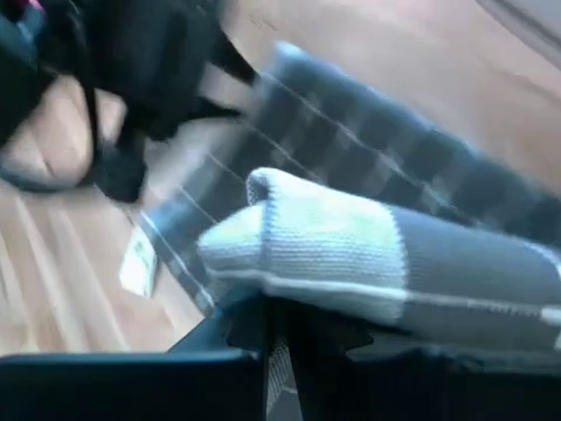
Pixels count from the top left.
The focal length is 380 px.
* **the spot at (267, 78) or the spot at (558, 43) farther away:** the spot at (267, 78)
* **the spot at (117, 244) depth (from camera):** 30.9 cm
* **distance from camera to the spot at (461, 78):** 23.4 cm
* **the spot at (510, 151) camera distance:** 21.5 cm
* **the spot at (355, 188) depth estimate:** 24.1 cm
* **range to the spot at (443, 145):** 22.7 cm
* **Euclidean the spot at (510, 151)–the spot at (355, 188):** 8.3 cm
